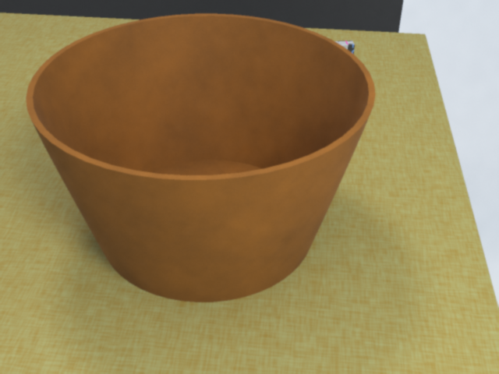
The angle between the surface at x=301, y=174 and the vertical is 13°.
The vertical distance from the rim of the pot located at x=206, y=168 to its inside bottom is 13.0 cm.
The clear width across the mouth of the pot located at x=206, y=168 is 24.1 cm.
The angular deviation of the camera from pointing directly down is 54°.
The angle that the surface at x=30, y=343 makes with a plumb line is 90°.
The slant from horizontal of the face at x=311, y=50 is 77°.
